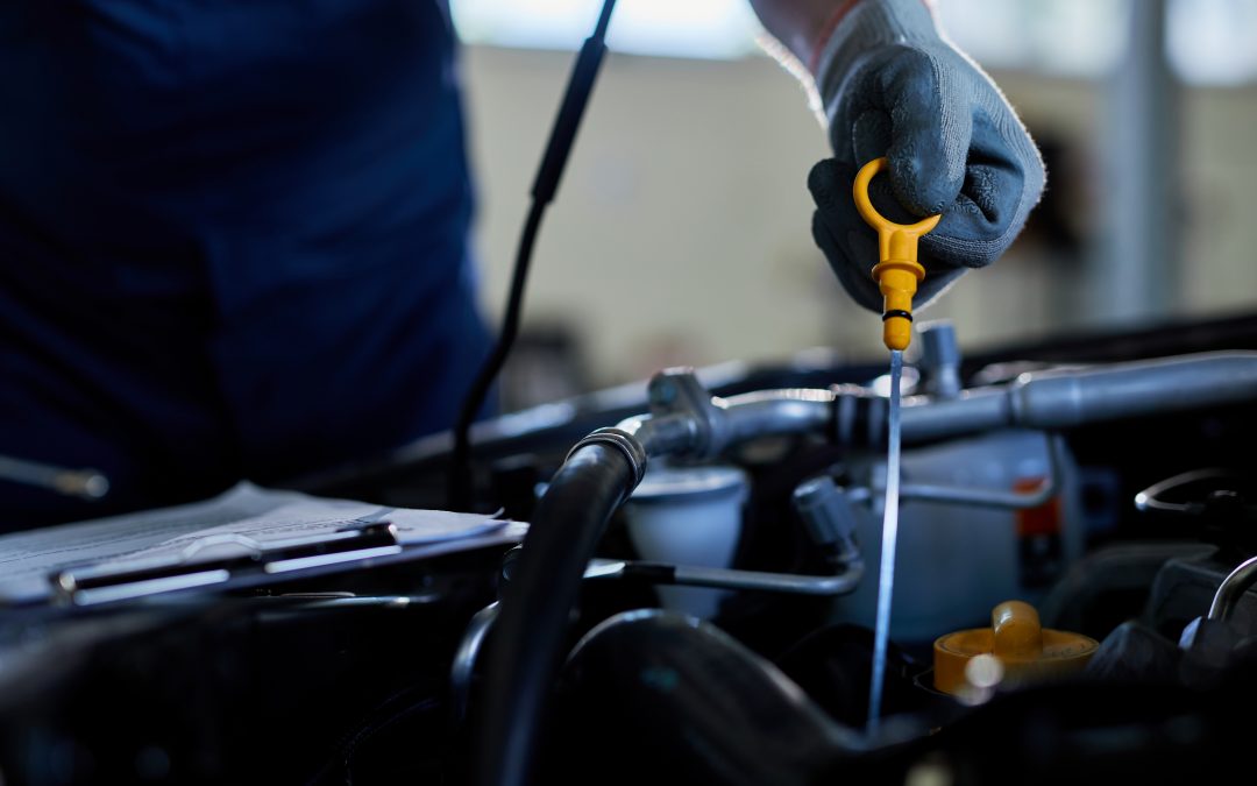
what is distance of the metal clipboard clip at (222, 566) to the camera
That's 60.4cm.
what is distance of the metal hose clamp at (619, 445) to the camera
That's 69.4cm.
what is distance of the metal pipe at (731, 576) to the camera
That's 74.7cm.
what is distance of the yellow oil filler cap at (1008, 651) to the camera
That's 66.2cm.
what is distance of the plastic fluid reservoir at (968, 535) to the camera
That's 86.4cm.
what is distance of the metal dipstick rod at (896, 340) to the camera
That's 72.9cm.
